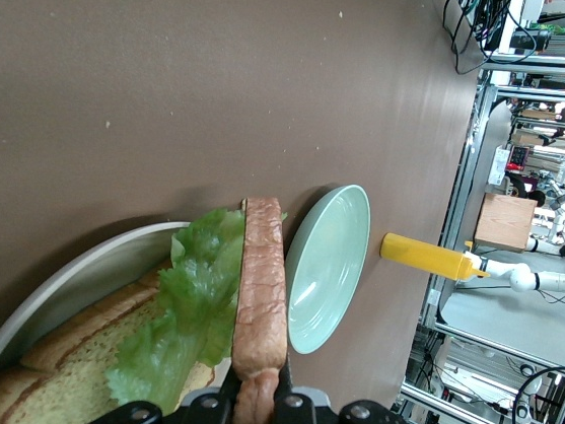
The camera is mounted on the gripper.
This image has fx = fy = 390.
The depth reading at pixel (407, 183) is 0.75 meters.
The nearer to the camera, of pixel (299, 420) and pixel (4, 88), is pixel (299, 420).
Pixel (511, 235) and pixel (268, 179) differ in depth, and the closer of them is pixel (268, 179).
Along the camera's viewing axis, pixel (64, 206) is 0.19 meters out.
